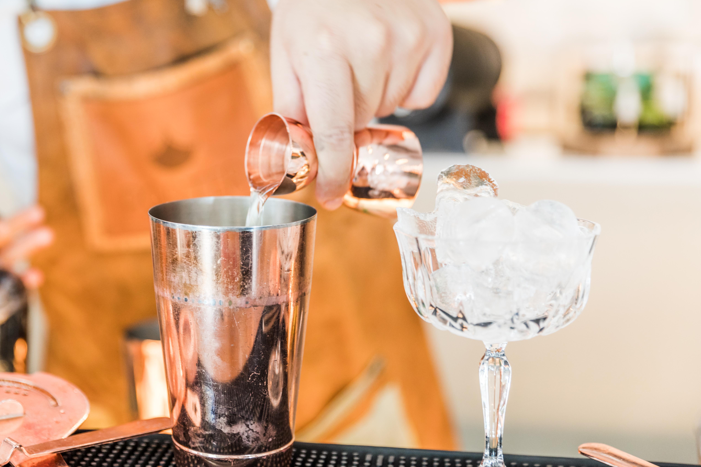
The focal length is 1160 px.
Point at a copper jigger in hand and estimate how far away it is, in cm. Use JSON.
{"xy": [370, 164], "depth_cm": 61.7}
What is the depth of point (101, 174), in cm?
102.9
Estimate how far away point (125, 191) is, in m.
1.027
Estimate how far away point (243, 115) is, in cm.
101.4
